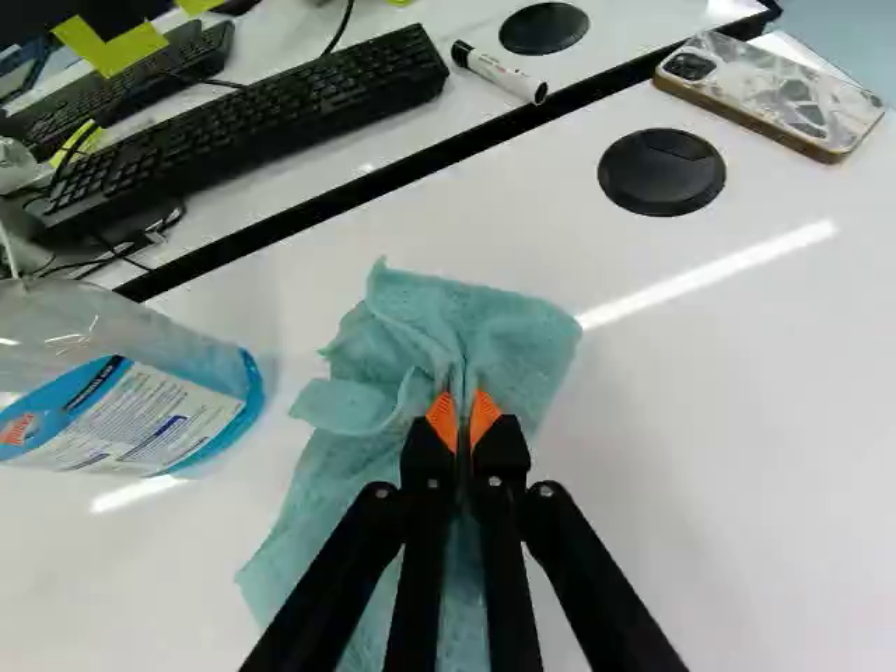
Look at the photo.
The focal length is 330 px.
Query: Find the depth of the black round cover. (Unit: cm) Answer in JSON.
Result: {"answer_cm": 25.5}
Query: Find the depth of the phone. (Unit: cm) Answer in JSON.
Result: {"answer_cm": 25.0}
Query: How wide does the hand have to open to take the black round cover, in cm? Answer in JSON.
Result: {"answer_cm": 9.2}
